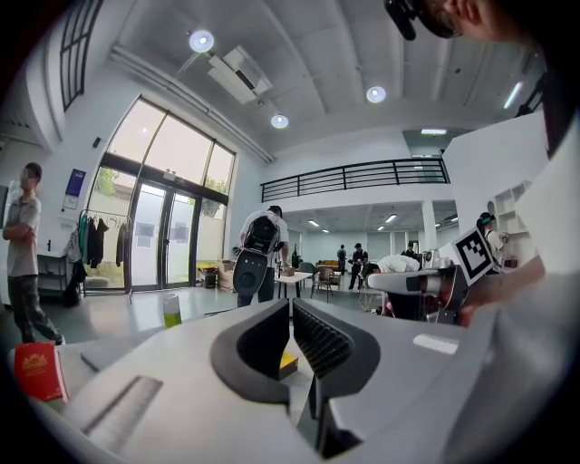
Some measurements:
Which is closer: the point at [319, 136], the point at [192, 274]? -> the point at [192, 274]
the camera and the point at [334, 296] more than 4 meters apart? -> no
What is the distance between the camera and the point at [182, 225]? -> around 2.82 meters
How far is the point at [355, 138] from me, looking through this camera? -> around 3.64 meters
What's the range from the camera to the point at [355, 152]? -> around 3.61 meters
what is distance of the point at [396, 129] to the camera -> around 3.04 meters
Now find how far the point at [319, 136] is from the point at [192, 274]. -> around 5.71 meters
